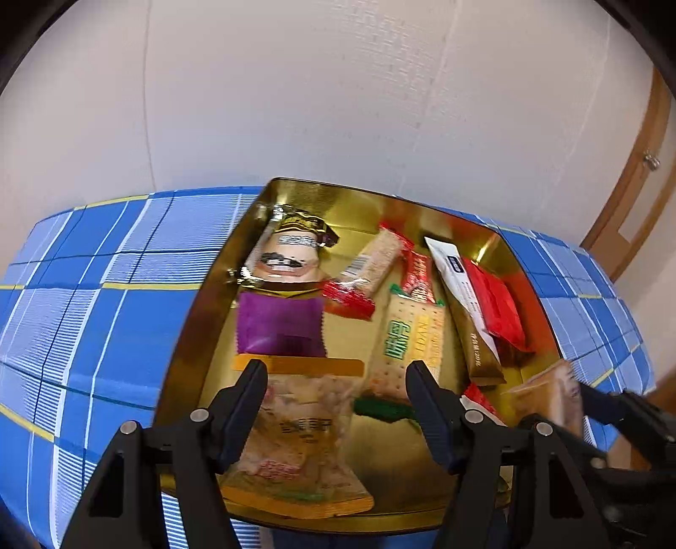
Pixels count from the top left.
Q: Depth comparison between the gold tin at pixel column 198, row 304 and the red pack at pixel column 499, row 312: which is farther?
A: red pack
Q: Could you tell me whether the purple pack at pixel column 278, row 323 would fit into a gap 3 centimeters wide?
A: no
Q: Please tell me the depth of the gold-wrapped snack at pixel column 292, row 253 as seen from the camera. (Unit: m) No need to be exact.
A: 0.21
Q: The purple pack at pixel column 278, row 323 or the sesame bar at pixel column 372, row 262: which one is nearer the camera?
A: purple pack
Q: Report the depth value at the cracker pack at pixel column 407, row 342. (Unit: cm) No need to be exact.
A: 18
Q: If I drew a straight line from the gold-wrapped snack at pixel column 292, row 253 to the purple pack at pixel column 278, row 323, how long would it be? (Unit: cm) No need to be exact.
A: 7
